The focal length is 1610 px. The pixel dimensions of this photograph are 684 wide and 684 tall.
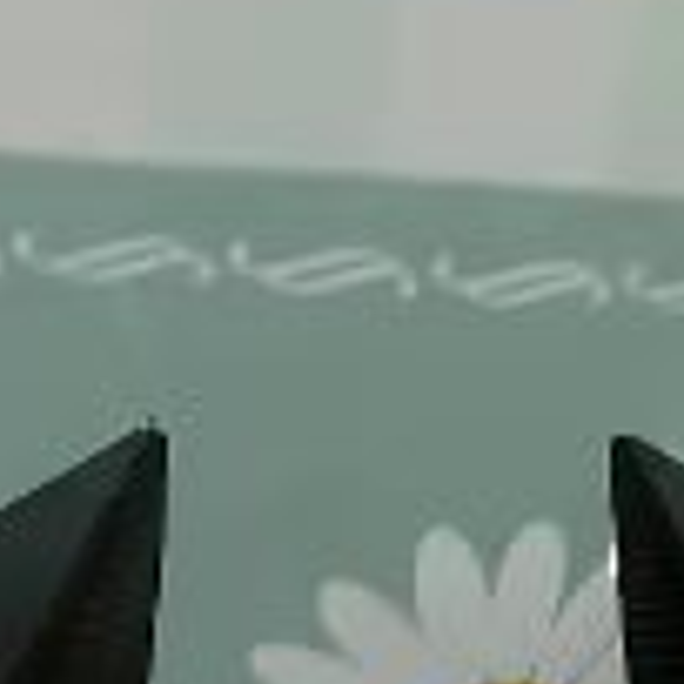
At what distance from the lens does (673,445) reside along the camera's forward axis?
0.30m

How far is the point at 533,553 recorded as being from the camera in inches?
12.36

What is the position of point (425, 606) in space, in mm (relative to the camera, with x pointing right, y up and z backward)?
(16, -52, -317)

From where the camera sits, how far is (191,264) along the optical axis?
0.904 feet

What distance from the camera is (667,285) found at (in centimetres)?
28.8

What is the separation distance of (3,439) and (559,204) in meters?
0.11

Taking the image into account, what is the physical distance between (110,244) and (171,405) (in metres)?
0.03

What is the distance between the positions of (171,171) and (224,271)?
0.02m

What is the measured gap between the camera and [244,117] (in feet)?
0.86

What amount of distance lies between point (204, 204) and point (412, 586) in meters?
0.09

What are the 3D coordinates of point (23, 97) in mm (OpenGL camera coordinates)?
(-51, 39, -258)

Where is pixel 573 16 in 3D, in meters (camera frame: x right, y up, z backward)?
(0.038, 0.053, -0.261)

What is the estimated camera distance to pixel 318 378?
28.9cm

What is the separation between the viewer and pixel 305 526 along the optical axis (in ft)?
1.00

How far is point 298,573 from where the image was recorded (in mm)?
310

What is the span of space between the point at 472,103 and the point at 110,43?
60 millimetres

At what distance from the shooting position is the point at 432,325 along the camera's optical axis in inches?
11.29

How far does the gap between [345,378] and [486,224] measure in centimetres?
3.8
